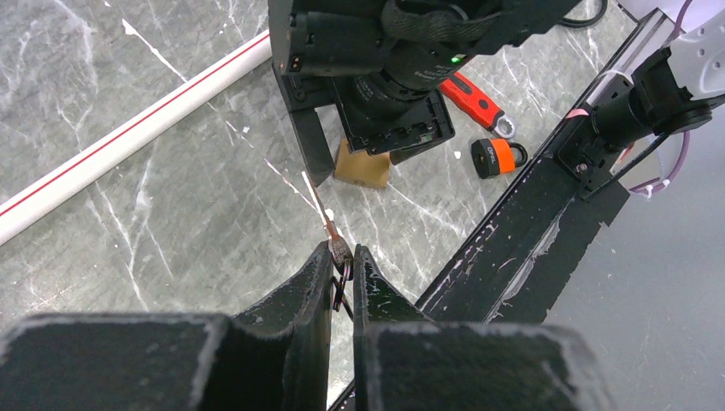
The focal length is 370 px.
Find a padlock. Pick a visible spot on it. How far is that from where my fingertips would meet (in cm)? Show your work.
Where the fingertips would meet: at (346, 251), depth ≈ 14.9 cm
Padlock: at (497, 162), depth ≈ 42.6 cm
Forward = object depth − fingertip depth = 42.6 − 14.9 = 27.7 cm
Right of the fingertips ≈ 16.3 cm
Down from the fingertips ≈ -7.0 cm
Distance = √(forward² + right² + down²) = √(27.7² + 16.3² + (-7.0)²) = 32.9 cm
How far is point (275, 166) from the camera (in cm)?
38.6
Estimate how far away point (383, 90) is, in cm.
24.7
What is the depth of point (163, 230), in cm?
34.4
